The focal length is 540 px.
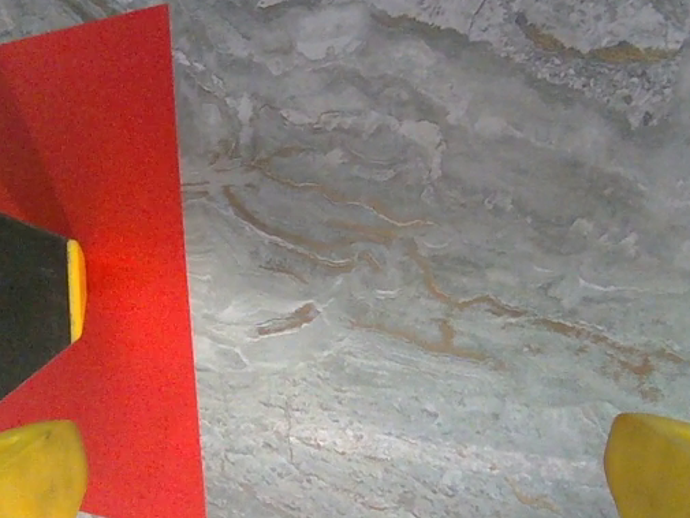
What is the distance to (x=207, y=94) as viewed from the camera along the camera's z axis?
18.0 centimetres

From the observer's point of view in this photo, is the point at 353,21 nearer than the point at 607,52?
No

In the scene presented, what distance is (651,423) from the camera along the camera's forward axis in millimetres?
85

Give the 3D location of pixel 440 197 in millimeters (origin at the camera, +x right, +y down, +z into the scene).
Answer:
(28, -18, 154)

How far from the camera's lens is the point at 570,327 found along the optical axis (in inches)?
5.72

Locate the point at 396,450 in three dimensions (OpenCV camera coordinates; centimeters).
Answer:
(1.6, 6.0, 16.9)

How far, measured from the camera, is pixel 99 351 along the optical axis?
0.212 metres

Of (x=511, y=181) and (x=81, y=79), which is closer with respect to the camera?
(x=511, y=181)

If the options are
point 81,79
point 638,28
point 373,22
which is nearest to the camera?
point 638,28

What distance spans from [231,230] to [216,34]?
2.59 inches

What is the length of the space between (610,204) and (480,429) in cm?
7.3

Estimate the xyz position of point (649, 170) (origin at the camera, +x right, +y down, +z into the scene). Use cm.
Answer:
(7.7, -2.2, 13.4)

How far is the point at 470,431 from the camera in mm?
159

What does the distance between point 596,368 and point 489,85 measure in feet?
0.269

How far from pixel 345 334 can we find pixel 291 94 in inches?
3.07

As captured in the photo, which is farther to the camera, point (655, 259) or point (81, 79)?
point (81, 79)

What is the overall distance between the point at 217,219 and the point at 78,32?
0.094 meters

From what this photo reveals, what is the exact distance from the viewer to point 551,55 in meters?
0.139

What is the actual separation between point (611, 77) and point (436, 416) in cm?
10.6

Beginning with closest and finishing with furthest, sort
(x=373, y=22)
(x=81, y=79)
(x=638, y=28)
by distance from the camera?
(x=638, y=28)
(x=373, y=22)
(x=81, y=79)

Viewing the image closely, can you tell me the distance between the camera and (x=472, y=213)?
0.152m

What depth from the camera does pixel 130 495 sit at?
8.46 inches

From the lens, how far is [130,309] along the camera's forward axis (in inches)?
8.02
